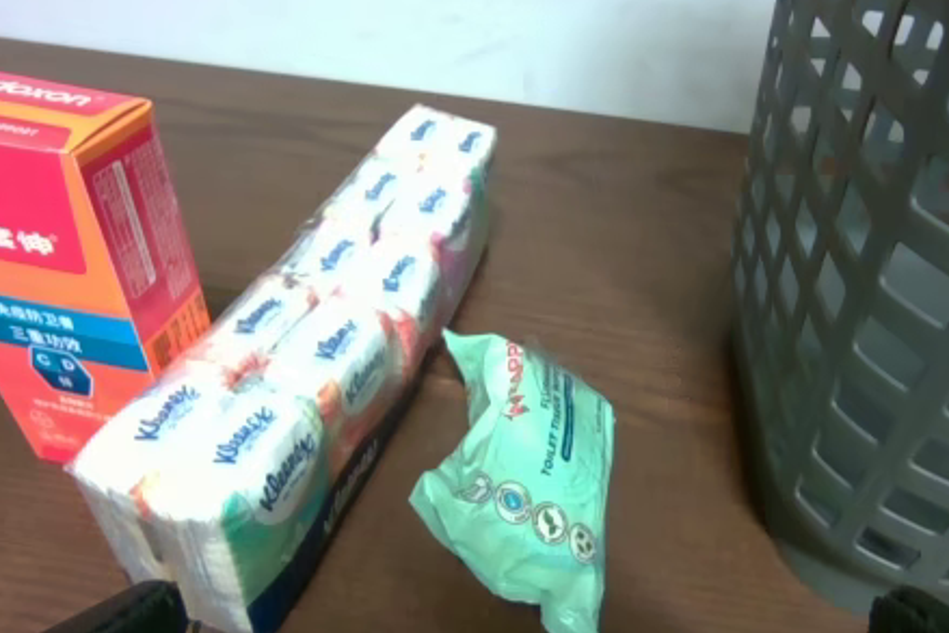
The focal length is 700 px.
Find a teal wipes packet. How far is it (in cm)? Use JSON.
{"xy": [511, 500], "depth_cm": 22.9}
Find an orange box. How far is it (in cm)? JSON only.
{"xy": [16, 167], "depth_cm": 18.6}
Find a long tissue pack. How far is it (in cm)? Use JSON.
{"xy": [223, 469], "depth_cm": 20.0}
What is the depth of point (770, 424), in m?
0.277
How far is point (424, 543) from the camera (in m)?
0.269
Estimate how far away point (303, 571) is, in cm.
24.1
